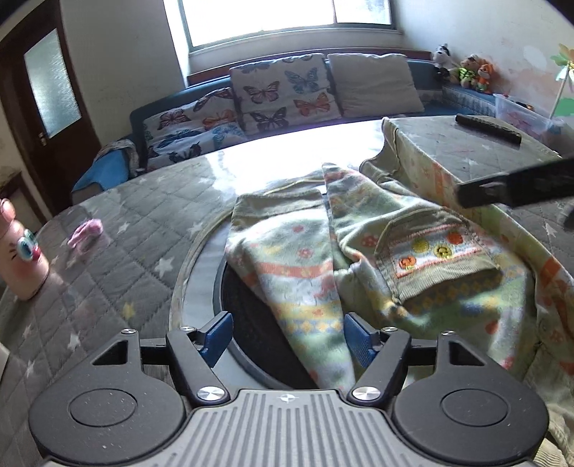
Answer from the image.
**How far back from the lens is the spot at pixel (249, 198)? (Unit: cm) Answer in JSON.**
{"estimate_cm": 30.0}

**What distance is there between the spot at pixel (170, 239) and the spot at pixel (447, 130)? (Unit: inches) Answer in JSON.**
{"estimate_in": 20.4}

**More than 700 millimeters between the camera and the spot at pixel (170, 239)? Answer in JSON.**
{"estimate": false}

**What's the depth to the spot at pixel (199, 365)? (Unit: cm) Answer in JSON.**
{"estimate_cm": 7.3}

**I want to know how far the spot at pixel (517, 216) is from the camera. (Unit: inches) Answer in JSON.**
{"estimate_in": 8.9}

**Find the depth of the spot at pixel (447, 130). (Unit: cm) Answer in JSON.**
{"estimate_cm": 41.8}

